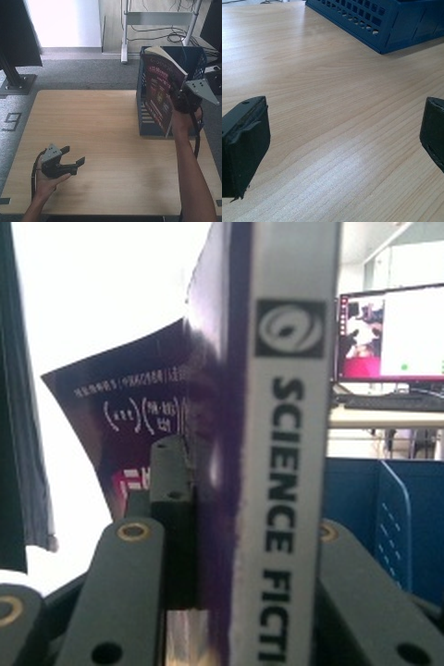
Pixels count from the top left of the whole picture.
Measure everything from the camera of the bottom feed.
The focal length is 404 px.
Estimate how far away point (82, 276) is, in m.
1.812
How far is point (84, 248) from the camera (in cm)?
179.1
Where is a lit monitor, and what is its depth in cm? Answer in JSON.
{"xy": [437, 328], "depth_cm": 148.9}
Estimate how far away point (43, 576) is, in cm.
183.0
